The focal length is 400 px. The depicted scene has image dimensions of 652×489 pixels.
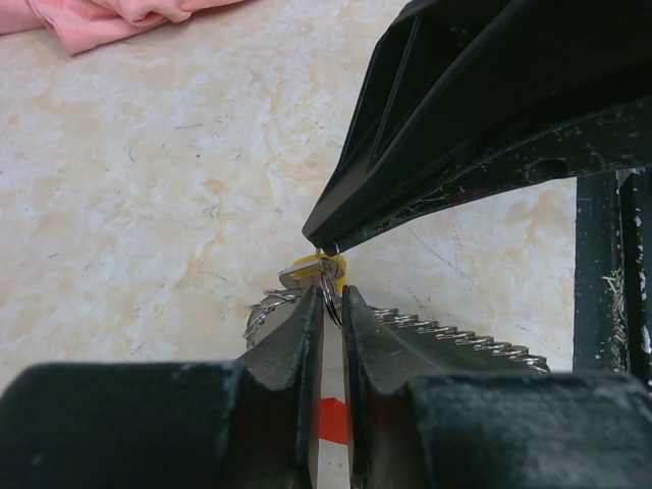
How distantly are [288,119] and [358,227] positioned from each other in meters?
0.255

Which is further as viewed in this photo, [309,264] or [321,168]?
[321,168]

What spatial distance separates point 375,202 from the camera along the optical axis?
121mm

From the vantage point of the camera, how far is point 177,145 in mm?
344

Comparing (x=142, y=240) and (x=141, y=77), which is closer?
(x=142, y=240)

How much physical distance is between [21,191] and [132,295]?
0.489 feet

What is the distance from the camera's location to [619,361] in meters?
0.257

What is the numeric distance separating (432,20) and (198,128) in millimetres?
284

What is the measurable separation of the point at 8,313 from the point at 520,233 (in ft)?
1.185

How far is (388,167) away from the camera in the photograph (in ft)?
0.366

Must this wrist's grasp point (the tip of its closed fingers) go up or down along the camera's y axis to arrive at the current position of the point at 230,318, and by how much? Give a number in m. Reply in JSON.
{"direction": "down", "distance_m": 0.029}

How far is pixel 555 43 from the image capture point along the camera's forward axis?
2.87 inches

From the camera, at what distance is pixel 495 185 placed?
4.23 inches

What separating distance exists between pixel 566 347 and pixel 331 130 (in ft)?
0.800

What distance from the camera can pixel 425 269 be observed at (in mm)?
277

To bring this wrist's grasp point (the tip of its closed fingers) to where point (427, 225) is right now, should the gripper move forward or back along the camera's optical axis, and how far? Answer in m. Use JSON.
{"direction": "forward", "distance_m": 0.147}

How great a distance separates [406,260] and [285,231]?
9.1 centimetres

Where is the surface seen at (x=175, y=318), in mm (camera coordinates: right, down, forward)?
(-103, 48, 261)

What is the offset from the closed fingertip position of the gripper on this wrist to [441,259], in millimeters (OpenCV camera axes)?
(77, -9, 132)

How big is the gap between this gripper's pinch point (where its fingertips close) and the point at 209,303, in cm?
14.5

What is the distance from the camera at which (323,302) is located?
0.453ft

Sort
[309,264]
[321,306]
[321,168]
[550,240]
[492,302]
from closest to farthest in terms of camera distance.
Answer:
[321,306] < [309,264] < [492,302] < [550,240] < [321,168]

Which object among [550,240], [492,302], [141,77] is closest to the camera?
[492,302]

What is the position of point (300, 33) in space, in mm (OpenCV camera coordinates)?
(-34, -230, 430)

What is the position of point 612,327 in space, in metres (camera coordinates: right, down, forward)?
(0.192, 0.056, 0.269)

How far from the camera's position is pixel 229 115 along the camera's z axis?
36.3 cm
